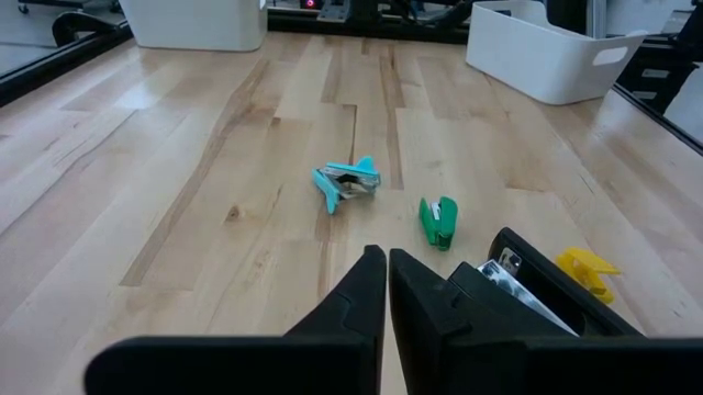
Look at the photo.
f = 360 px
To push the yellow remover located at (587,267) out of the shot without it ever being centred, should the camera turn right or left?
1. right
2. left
2
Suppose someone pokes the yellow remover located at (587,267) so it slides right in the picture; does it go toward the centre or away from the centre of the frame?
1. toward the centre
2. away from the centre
2
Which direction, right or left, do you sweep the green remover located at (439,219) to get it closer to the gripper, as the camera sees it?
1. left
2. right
1
